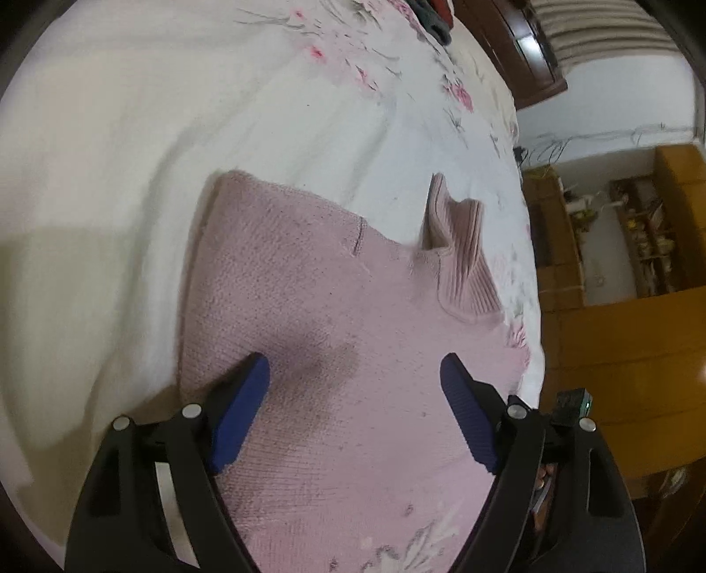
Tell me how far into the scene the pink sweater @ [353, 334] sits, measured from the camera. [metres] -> 0.155
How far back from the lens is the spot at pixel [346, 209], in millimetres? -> 169
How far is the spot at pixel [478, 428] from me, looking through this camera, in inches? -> 3.0
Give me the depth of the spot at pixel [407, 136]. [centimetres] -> 25.3
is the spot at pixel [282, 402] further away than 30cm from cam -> No.
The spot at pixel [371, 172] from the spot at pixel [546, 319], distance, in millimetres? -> 1792
